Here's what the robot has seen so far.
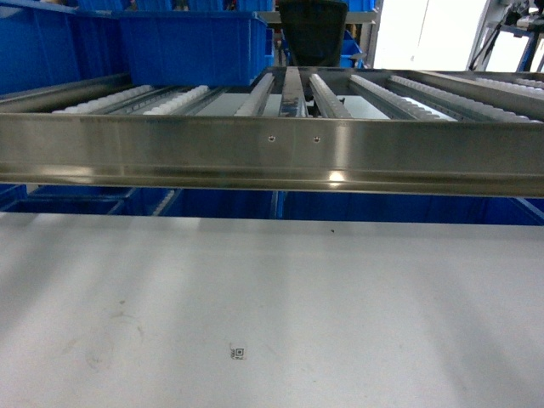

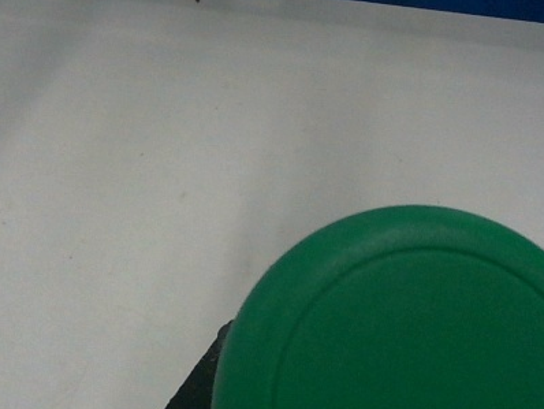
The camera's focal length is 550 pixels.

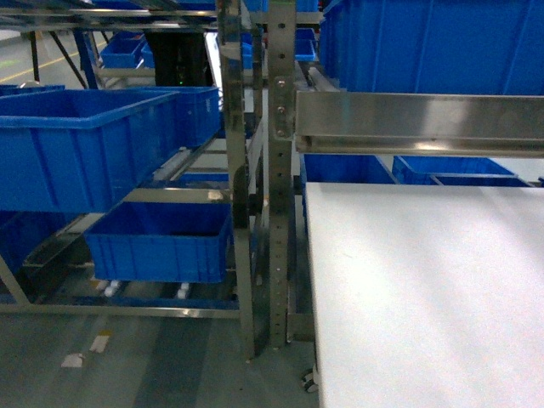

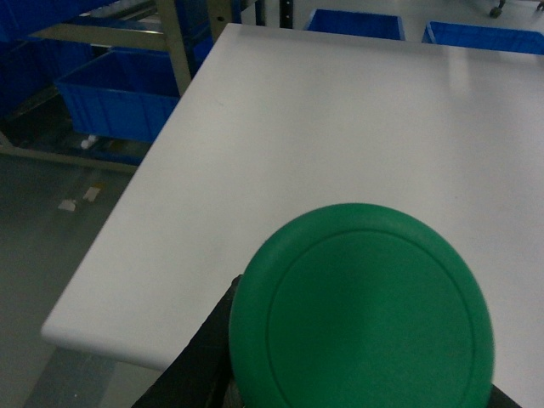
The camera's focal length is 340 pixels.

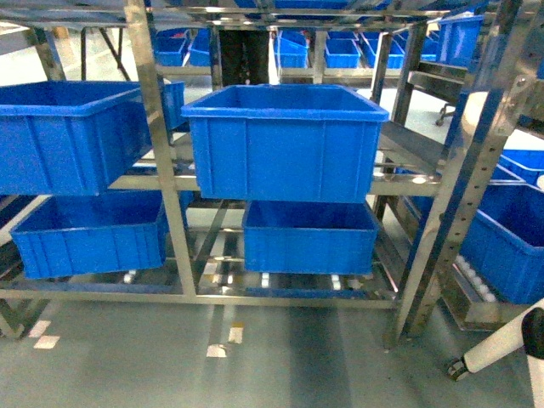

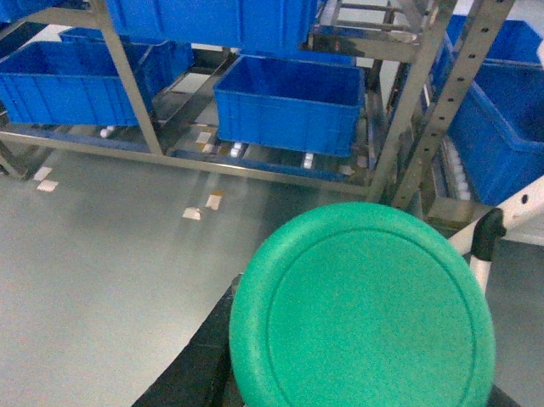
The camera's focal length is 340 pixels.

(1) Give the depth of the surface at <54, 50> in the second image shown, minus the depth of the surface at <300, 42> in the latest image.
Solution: -12.0 cm
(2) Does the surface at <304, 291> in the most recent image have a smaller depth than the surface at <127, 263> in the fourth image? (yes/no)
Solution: Yes
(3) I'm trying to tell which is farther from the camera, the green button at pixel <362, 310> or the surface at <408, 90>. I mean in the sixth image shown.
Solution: The surface at <408, 90>
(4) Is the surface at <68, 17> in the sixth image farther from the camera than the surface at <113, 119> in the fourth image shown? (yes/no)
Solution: No
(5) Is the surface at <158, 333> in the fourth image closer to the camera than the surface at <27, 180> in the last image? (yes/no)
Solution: Yes
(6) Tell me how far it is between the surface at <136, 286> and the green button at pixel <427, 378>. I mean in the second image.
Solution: About 25.4 cm
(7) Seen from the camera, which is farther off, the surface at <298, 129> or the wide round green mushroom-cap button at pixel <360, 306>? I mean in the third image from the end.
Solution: The surface at <298, 129>
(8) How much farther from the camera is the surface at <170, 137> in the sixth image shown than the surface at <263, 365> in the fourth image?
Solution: 101.4 cm
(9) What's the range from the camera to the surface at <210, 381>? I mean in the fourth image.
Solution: About 6.2 cm
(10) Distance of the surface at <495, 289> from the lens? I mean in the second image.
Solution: About 6.1 cm
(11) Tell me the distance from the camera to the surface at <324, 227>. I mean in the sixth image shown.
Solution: About 6.4 cm
